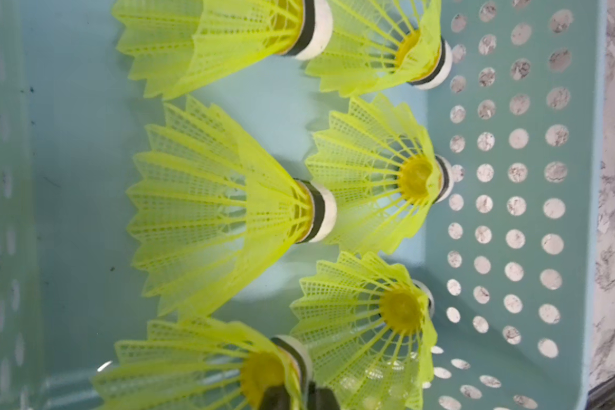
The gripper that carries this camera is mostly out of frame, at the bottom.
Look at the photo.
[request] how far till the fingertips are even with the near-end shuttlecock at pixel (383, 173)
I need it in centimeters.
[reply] Still 9.1 cm.
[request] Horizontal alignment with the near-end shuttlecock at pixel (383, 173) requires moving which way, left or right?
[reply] right
